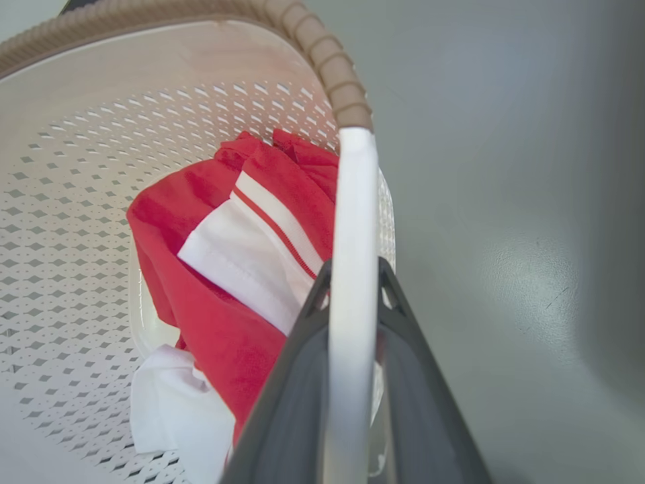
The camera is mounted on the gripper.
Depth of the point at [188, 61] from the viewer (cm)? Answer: 16.0 cm
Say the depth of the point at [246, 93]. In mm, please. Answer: 178 mm
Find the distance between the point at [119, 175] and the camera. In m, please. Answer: 0.256 m
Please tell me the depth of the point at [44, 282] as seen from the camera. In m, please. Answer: 0.255 m
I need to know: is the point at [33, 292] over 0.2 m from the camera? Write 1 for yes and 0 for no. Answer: 1
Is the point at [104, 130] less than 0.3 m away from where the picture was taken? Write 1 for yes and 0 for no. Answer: 1
